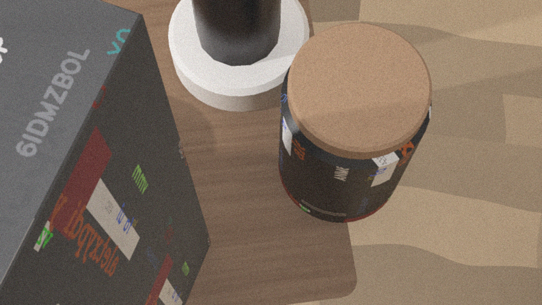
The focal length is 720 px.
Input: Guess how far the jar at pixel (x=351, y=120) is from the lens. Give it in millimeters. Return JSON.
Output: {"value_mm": 397}
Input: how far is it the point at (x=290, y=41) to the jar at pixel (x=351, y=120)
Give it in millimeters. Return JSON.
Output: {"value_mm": 152}
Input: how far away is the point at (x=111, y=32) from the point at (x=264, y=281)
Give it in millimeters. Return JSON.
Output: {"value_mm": 306}
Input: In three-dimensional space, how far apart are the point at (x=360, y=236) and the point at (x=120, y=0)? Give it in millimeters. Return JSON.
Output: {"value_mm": 271}
